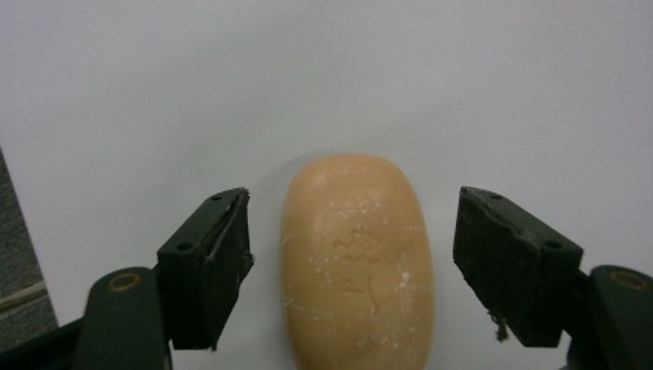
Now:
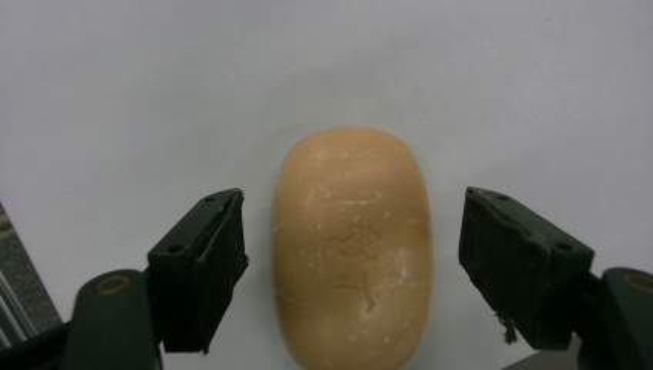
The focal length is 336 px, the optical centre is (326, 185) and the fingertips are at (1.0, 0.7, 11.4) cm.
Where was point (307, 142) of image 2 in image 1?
[311, 166]
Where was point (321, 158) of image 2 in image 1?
[324, 174]
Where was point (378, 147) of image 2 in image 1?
[373, 165]
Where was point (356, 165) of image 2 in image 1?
[355, 179]
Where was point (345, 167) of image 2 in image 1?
[346, 181]
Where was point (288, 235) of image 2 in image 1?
[296, 244]
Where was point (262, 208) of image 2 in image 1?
[271, 230]
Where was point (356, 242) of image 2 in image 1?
[359, 246]
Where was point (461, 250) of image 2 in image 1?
[455, 249]
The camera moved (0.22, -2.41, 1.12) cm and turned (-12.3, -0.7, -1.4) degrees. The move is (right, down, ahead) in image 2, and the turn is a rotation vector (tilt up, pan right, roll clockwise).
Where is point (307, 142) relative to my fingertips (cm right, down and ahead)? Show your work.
In image 1: (311, 166)
Lens distortion: small
With the camera's turn undone = (311, 166) rotated by (12.3, 0.7, 1.4) degrees = (316, 91)
Parallax in y = 91 - 142 = -51 px
Pixels from centre = 91 - 185 = -94 px
Depth = (focal length × move down - pixels from centre × move ahead) / parallax = (336 × (-2.41) - (-94) × 1.12) / (-51) = (-809.76 - (-105.28)) / (-51) = -704.48 / (-51) = 13.8 cm
Right of the camera = (x - centre x) × depth / focal length = (307 - 326) × 13.8 / 336 = -0.8 cm
Down from the camera = (y - centre y) × depth / focal length = (142 - 185) × 13.8 / 336 = -1.8 cm
Offset = (right, down, depth) - fingertips = (-0.8, -1.8, 13.8) - (1.0, 0.7, 11.4) = (-1.8, -2.5, 2.4) cm
Between the fingers? no
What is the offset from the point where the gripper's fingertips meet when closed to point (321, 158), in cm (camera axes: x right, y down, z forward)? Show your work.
In image 1: (324, 174)
Lens distortion: small
With the camera's turn undone = (324, 174) rotated by (12.3, 0.7, 1.4) degrees = (329, 100)
Parallax in y = 100 - 158 = -58 px
Pixels from centre = 100 - 185 = -85 px
Depth = (focal length × move down - pixels from centre × move ahead) / parallax = (336 × (-2.41) - (-85) × 1.12) / (-58) = (-809.76 - (-95.2)) / (-58) = -714.56 / (-58) = 12.3 cm
Right of the camera = (x - centre x) × depth / focal length = (321 - 326) × 12.3 / 336 = -0.2 cm
Down from the camera = (y - centre y) × depth / focal length = (158 - 185) × 12.3 / 336 = -1.0 cm
Offset = (right, down, depth) - fingertips = (-0.2, -1.0, 12.3) - (1.0, 0.7, 11.4) = (-1.2, -1.7, 0.9) cm
Between the fingers? maybe
